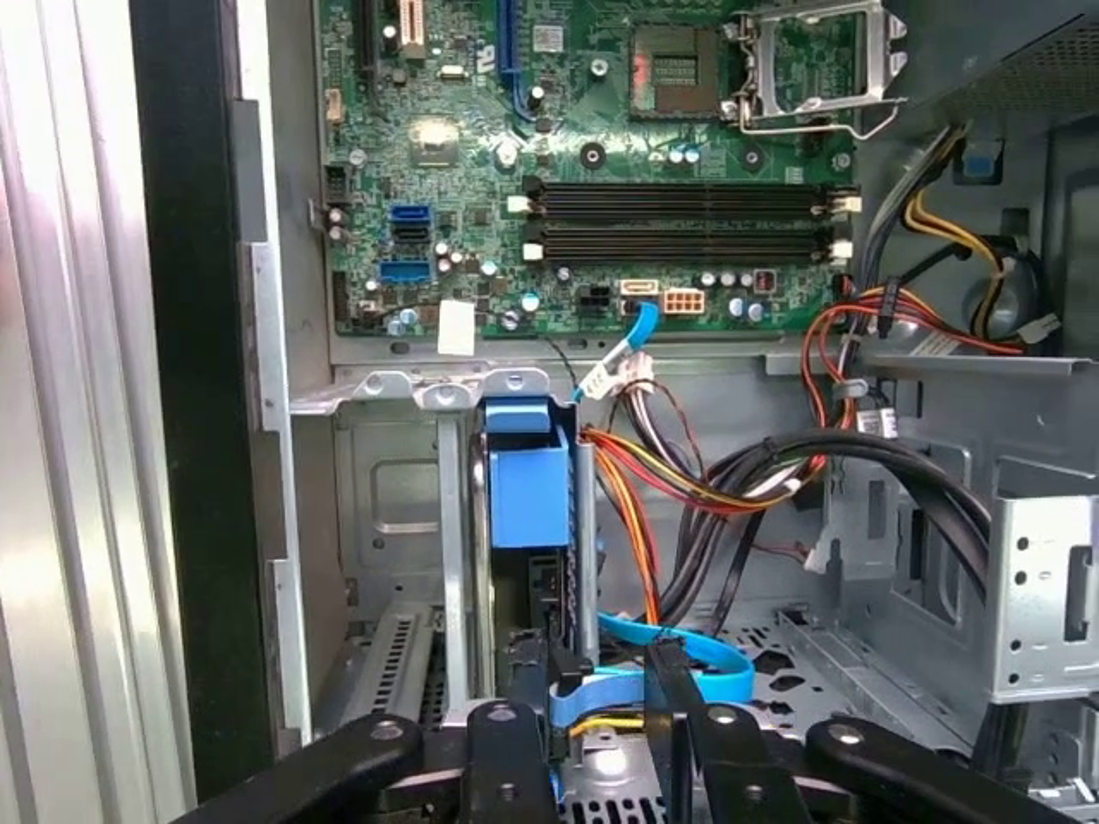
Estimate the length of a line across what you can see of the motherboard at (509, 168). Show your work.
True size ≈ 24.7 cm
Edges: (325, 168), (850, 168)
Size in pixels = 850 - 325 = 525 px
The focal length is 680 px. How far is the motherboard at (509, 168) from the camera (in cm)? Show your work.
Depth = focal length · true size / size in pixels = 680 · 24.7 / 525 = 32.0 cm
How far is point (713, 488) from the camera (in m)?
0.277
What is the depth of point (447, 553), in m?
0.190
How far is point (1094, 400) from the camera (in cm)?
20.1
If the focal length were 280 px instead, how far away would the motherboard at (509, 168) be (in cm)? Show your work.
Depth = focal length · true size / size in pixels = 280 · 24.7 / 525 = 13.2 cm
